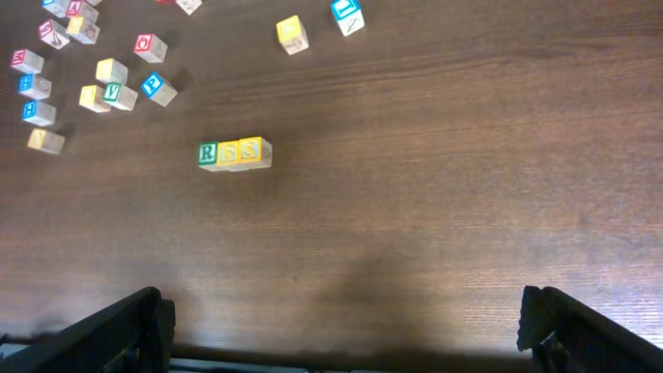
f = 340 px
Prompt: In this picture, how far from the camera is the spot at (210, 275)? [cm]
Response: 42.6

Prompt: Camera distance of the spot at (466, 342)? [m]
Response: 0.330

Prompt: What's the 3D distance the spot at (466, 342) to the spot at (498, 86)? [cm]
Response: 27.4

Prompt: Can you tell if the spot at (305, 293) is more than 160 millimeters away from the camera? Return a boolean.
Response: True

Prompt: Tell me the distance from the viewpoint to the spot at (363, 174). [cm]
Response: 39.6

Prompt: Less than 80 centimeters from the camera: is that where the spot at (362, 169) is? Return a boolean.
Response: True

